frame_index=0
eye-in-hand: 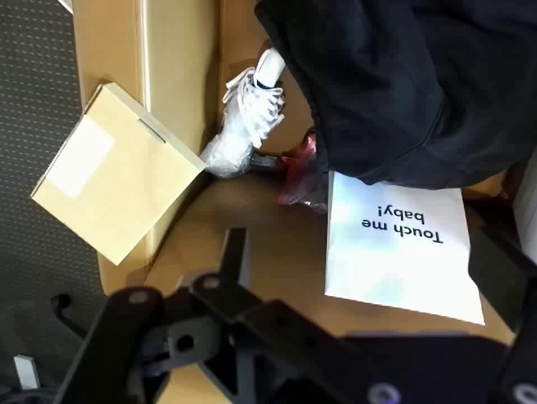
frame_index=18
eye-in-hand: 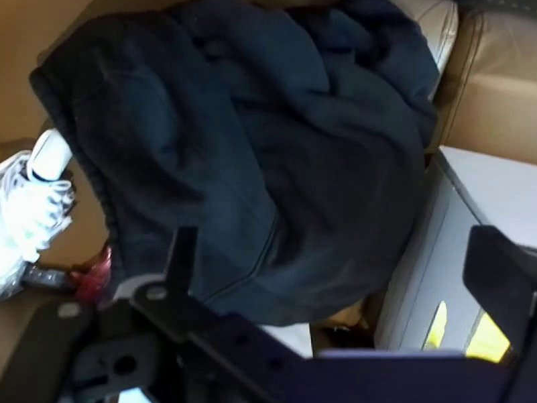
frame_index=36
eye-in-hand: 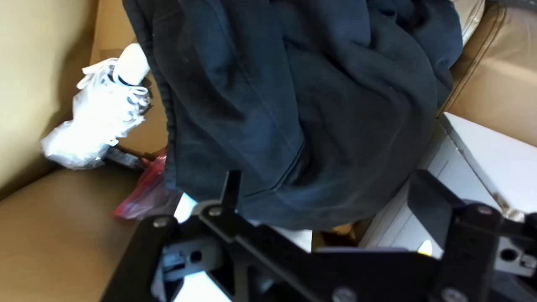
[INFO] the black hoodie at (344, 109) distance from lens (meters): 0.368
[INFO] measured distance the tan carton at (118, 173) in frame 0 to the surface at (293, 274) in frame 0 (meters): 0.289
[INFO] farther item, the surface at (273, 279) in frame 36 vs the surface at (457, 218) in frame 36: surface at (457, 218) in frame 36
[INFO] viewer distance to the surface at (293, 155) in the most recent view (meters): 0.374
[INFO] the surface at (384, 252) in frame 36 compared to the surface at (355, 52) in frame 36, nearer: surface at (384, 252) in frame 36
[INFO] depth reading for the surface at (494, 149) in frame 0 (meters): 0.580
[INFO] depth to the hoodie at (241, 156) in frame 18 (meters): 0.480
